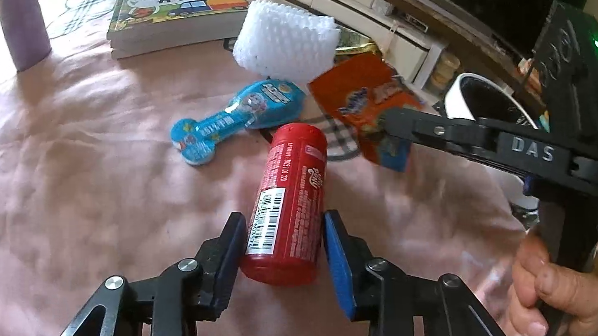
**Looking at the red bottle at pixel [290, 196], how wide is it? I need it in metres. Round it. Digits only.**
0.03

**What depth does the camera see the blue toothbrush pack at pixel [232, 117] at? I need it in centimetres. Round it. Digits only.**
17

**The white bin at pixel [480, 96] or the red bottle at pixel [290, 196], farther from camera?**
white bin

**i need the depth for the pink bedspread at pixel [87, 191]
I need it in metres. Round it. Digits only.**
0.12

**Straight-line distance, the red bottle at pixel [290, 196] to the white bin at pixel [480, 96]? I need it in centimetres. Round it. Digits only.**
35

